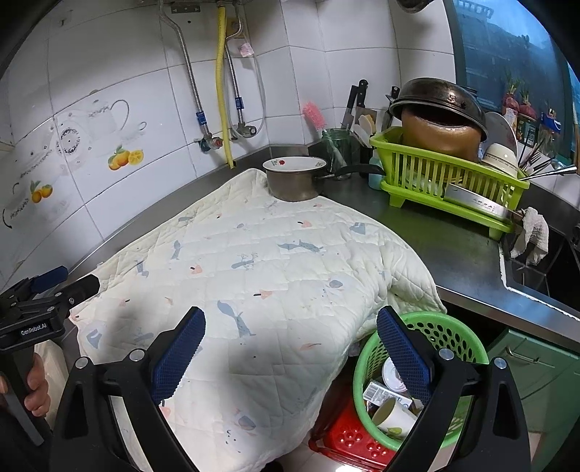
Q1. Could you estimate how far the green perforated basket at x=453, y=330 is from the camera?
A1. 32.8 cm

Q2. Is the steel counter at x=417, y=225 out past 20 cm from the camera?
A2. Yes

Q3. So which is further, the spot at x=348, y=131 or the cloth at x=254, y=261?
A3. The spot at x=348, y=131

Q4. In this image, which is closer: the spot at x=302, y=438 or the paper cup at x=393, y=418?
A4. The paper cup at x=393, y=418

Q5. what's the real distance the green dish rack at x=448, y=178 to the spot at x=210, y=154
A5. 65.4 cm

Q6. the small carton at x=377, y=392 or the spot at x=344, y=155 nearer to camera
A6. The small carton at x=377, y=392

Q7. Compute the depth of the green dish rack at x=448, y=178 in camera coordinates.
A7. 39.5 cm

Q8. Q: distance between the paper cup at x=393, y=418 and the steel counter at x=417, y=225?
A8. 42.5 cm

